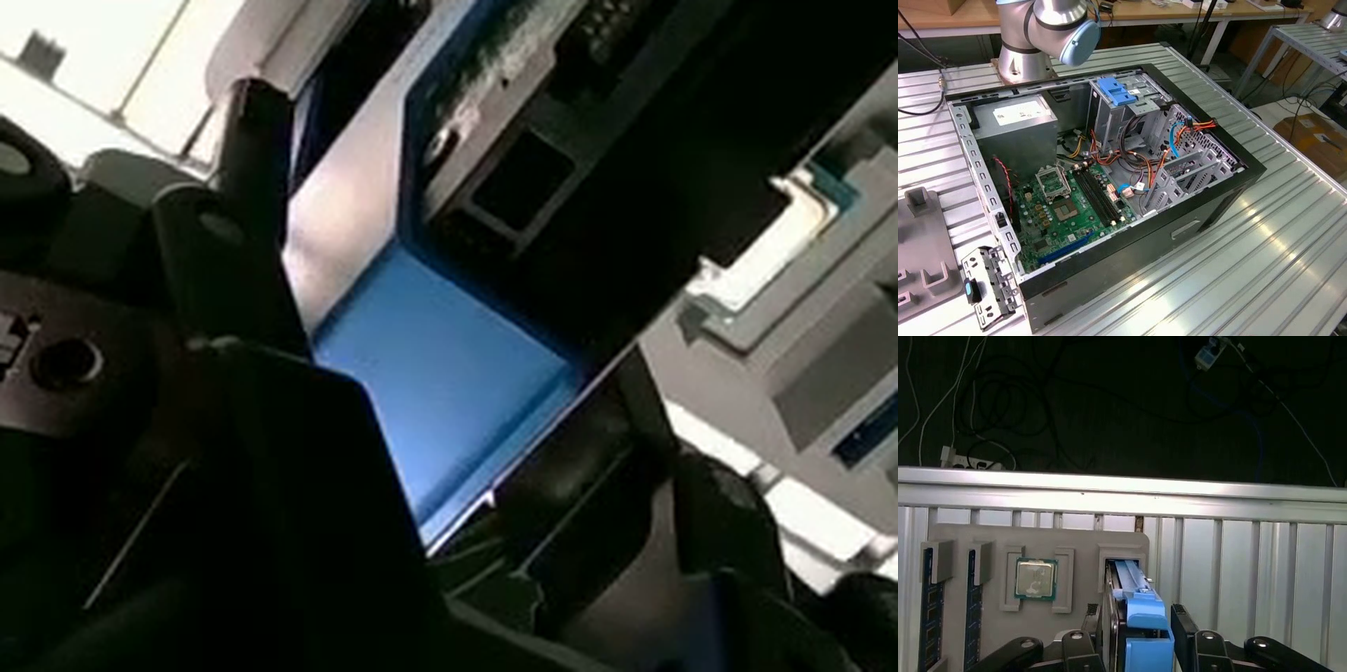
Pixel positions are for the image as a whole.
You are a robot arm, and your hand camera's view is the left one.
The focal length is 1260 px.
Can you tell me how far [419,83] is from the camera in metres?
0.136

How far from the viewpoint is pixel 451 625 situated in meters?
0.083

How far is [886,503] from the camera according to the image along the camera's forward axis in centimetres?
31.6

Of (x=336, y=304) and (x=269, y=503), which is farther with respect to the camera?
(x=336, y=304)

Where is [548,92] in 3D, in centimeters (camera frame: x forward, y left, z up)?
(10.5, -0.8, 2.0)

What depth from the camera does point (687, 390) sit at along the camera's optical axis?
0.296 m

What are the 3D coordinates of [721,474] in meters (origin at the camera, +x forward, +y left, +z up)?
(0.132, -0.027, -0.014)

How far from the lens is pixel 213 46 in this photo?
0.847 feet

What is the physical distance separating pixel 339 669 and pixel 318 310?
0.171 ft

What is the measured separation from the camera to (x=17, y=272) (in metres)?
0.103

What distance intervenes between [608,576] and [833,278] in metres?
0.165

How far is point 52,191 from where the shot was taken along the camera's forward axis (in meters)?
0.105

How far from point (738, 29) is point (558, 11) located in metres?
0.017

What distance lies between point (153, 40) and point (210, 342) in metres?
0.179

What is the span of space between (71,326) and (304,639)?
0.045 metres

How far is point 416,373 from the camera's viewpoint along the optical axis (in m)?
0.115

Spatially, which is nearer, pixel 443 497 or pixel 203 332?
pixel 203 332

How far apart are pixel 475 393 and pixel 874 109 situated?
0.589 feet

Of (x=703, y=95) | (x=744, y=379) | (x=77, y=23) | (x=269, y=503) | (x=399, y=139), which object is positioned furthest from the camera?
(x=744, y=379)

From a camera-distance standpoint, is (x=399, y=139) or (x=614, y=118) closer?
(x=614, y=118)

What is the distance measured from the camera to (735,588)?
10.5 cm

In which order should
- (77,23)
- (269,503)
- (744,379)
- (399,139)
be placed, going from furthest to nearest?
(744,379)
(77,23)
(399,139)
(269,503)

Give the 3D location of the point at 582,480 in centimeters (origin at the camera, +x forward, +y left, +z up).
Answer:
(13.4, -1.4, -1.5)
